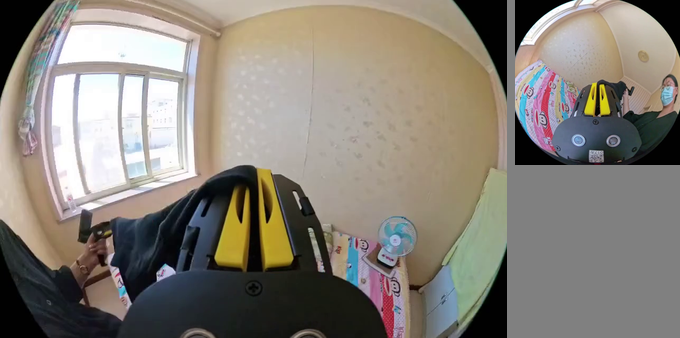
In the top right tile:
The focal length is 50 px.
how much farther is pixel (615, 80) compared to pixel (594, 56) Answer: The depth gap between pixel (594, 56) and the farther pixel (615, 80) is 4.7 ft.
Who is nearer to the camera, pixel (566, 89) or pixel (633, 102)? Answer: Comparing pixel (566, 89) with pixel (633, 102), the nearer to the camera is pixel (566, 89).
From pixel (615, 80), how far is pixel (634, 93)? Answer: Measured point to point, pixel (615, 80) and pixel (634, 93) are 4.7 ft apart.
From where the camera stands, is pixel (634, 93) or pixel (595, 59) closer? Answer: Between pixel (634, 93) and pixel (595, 59), the one that comes first in depth is pixel (595, 59).
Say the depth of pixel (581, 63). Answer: The camera sees pixel (581, 63) at a depth of 4.7 ft.
